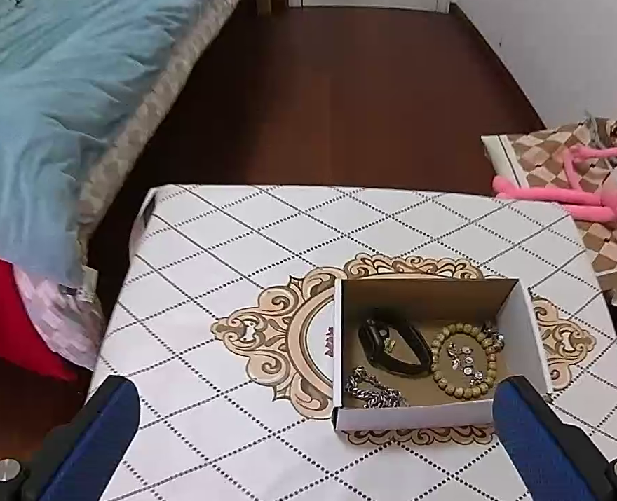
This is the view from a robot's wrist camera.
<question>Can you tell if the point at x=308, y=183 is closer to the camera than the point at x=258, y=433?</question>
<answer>Nope.</answer>
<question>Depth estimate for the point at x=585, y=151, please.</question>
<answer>0.865 m.</answer>
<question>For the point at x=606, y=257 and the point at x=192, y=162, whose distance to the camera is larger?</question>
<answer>The point at x=192, y=162.</answer>
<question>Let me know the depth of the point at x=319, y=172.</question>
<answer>1.281 m.</answer>
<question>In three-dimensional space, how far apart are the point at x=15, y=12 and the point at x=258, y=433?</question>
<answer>1.636 m.</answer>
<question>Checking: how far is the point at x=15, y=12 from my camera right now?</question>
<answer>1.119 m.</answer>
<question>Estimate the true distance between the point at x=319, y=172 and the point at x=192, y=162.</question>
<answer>0.407 m.</answer>
